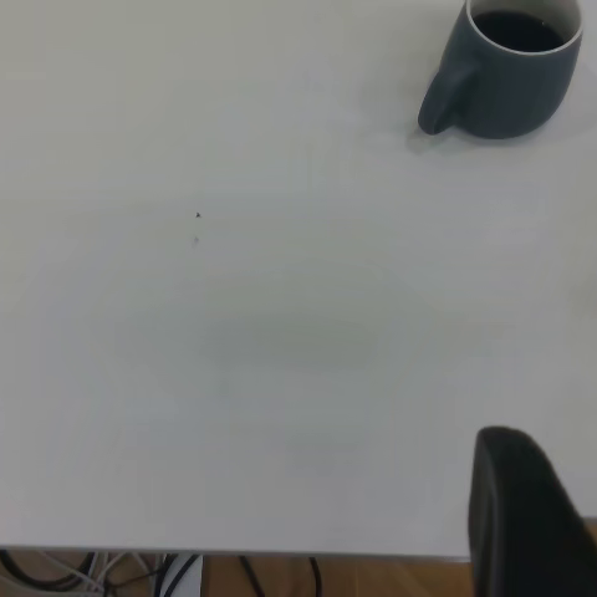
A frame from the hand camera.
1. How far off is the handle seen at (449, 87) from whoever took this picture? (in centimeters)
Roughly 52.5 centimeters
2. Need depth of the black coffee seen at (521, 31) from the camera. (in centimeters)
Roughly 56.3 centimeters
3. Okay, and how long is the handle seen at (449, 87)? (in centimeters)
Roughly 5.7 centimeters
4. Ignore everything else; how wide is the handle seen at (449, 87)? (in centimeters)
Roughly 2.3 centimeters
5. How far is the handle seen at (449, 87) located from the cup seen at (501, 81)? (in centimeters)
Roughly 3.6 centimeters
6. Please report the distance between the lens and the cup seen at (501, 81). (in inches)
Roughly 20.7 inches
